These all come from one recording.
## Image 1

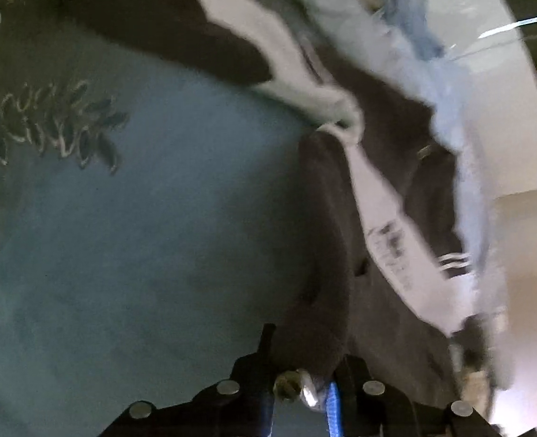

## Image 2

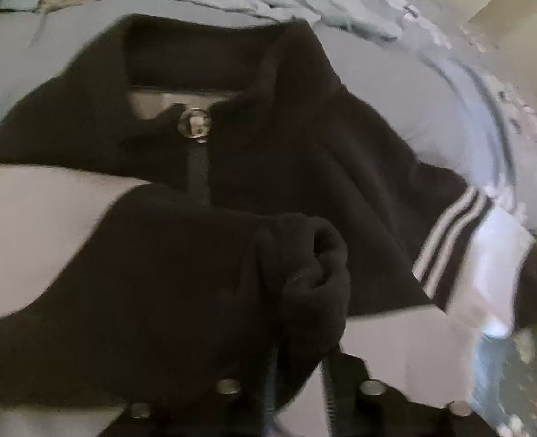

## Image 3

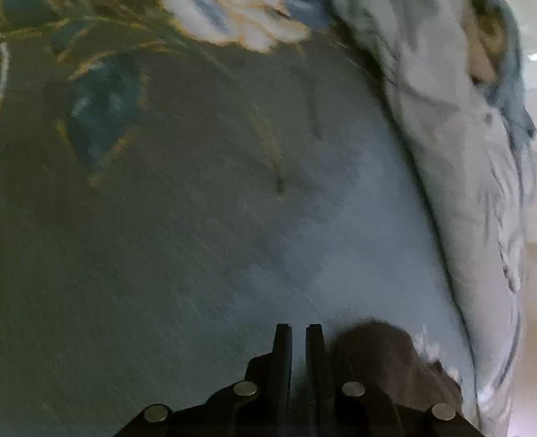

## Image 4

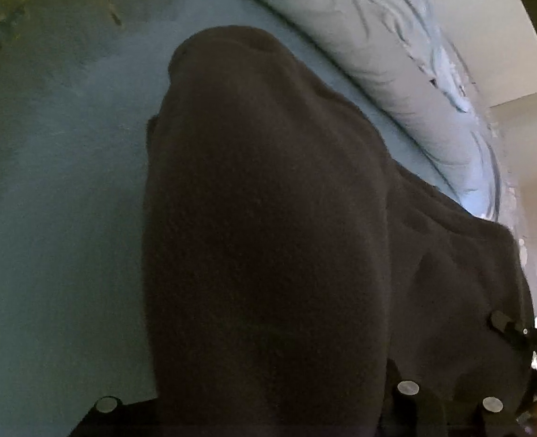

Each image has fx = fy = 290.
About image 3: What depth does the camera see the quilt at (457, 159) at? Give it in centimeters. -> 20.1 cm.
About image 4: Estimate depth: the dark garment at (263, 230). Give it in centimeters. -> 7.7 cm.
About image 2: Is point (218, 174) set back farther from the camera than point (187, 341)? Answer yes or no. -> Yes.
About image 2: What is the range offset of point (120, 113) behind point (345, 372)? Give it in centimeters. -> 6.6 cm.
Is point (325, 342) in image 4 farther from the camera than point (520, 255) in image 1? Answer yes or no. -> No.
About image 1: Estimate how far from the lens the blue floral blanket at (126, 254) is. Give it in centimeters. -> 15.5 cm.
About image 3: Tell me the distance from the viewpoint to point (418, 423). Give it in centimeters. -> 5.6 cm.
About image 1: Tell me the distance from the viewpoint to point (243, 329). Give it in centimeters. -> 19.3 cm.
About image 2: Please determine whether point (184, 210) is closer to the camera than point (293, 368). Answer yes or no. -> No.
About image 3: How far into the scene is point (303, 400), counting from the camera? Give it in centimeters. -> 13.8 cm.
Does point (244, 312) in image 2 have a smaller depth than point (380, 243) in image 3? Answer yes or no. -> Yes.
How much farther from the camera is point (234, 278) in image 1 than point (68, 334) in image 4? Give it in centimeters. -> 7.6 cm.
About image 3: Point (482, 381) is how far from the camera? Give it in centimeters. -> 32.4 cm.
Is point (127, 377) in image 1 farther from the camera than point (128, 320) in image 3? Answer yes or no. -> Yes.
